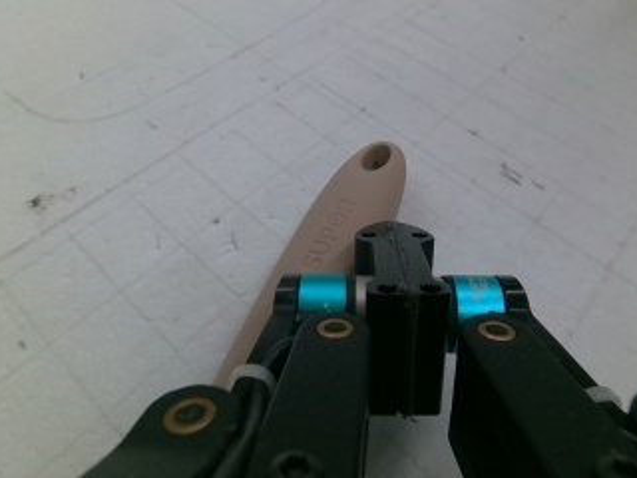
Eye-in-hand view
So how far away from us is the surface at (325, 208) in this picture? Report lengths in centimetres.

10.8 centimetres

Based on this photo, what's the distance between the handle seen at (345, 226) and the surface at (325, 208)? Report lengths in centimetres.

0.8 centimetres

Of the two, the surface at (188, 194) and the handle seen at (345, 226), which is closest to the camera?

the handle seen at (345, 226)

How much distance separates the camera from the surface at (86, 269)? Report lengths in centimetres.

12.0 centimetres

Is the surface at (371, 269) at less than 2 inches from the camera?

nope

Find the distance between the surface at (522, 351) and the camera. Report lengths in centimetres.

6.3 centimetres

